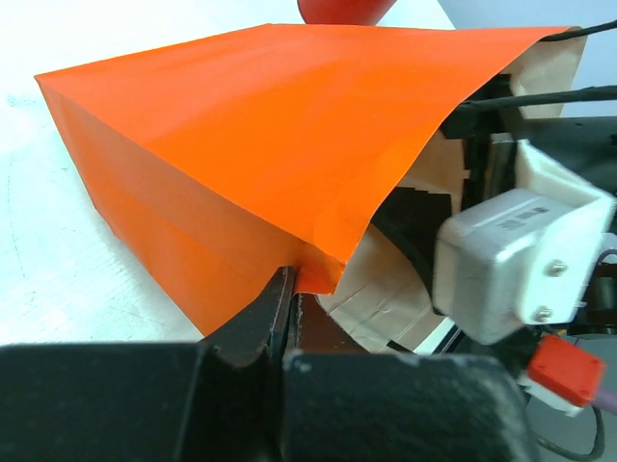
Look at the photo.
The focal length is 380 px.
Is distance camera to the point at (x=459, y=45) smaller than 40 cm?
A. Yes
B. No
A
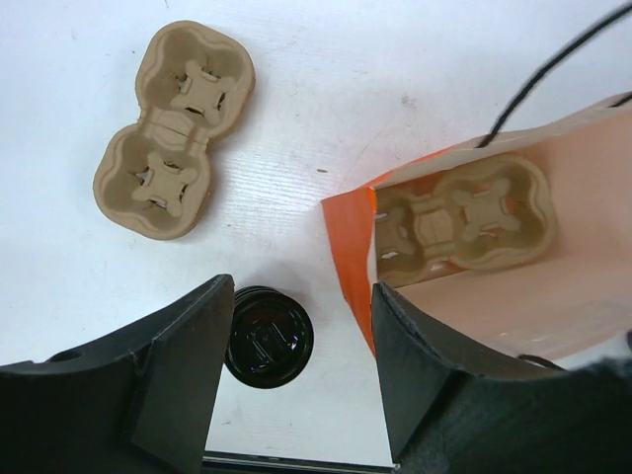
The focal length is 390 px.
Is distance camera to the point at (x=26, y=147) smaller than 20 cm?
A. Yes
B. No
B
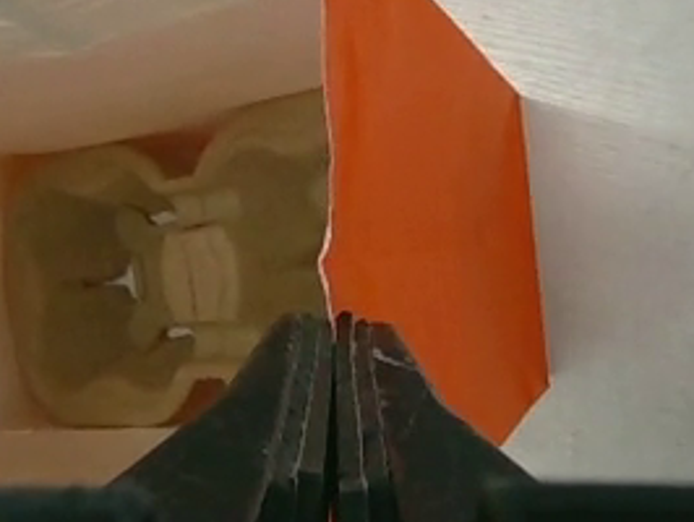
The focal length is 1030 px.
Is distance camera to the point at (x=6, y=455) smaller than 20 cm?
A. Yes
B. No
B
